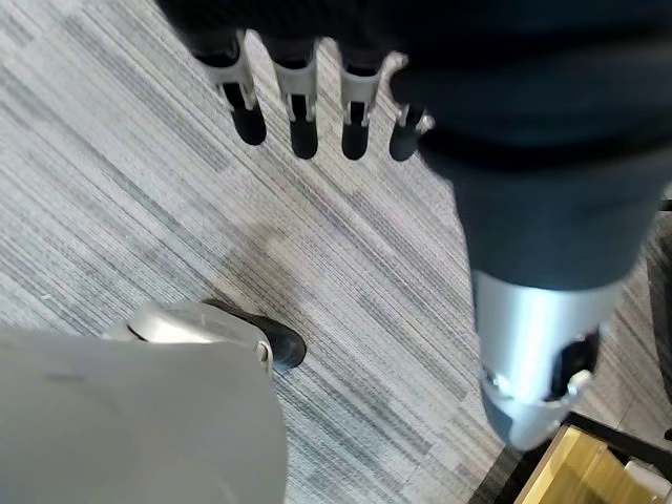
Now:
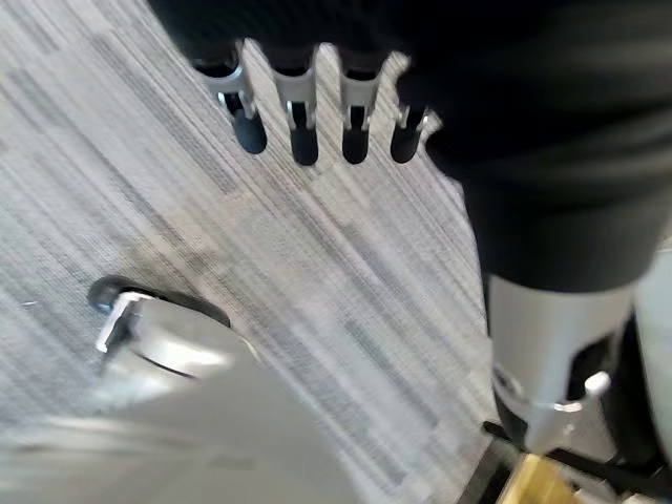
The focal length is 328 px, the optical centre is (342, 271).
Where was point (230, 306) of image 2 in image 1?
[234, 288]
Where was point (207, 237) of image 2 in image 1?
[204, 220]
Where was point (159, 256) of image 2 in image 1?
[158, 243]
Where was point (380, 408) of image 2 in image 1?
[400, 383]
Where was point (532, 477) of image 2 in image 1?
[572, 450]
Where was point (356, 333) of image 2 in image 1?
[369, 307]
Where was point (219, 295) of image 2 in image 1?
[223, 278]
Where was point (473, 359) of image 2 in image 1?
hidden
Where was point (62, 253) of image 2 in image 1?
[67, 249]
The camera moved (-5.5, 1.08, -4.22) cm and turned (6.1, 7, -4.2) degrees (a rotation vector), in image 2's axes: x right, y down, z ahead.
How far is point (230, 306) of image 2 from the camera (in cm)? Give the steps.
In image 1: (234, 288)
Lens distortion: small
With the camera's turn undone = (234, 288) rotated by (-6.1, -7, 4.2) degrees = (184, 315)
Parallax in x = 184 - 230 = -46 px
Pixels from centre = 184 - 342 = -158 px
Depth = (focal length · move right - pixels from centre · move ahead) / parallax = (328 · (-5.5) - (-158) · (-4.22)) / (-46) = (-1804 - 666.76) / (-46) = -2470.76 / (-46) = 53.7 cm
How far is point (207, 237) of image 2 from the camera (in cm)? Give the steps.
In image 1: (204, 220)
Lens distortion: small
With the camera's turn undone = (204, 220) rotated by (-6.1, -7, 4.2) degrees = (159, 241)
Parallax in x = 159 - 207 = -48 px
Pixels from centre = 159 - 342 = -183 px
Depth = (focal length · move right - pixels from centre · move ahead) / parallax = (328 · (-5.5) - (-183) · (-4.22)) / (-48) = (-1804 - 772.26) / (-48) = -2576.26 / (-48) = 53.7 cm
